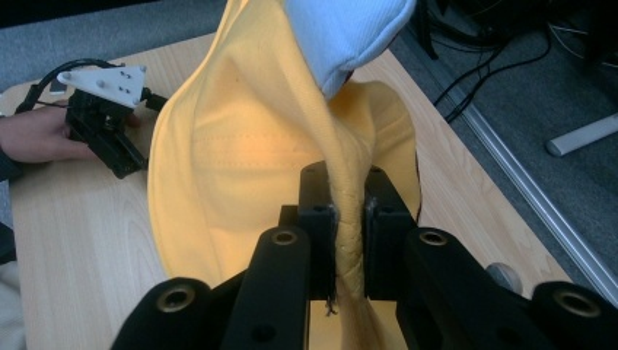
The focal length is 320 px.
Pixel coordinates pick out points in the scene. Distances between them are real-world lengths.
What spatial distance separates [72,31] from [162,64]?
108.5 cm

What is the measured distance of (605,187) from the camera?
1173 millimetres

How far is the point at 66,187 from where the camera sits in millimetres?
407

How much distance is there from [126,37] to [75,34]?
195mm

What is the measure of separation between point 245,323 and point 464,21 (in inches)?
71.28

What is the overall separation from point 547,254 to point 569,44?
5.259ft

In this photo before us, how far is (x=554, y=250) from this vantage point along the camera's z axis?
105.5 centimetres

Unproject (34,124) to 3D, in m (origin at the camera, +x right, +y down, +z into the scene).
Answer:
(-0.313, -0.057, 0.359)

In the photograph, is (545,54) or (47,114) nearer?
(47,114)

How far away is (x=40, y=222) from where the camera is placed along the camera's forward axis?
0.386 m

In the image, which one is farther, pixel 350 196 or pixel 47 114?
pixel 47 114

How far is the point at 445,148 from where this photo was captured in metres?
0.479

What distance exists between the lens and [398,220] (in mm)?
77

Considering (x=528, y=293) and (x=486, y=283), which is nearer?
(x=486, y=283)

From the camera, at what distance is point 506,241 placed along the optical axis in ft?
1.379

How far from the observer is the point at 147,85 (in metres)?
0.491

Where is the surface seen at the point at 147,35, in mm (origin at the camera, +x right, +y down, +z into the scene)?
(-643, -556, 1261)

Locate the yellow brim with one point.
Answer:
[235,166]
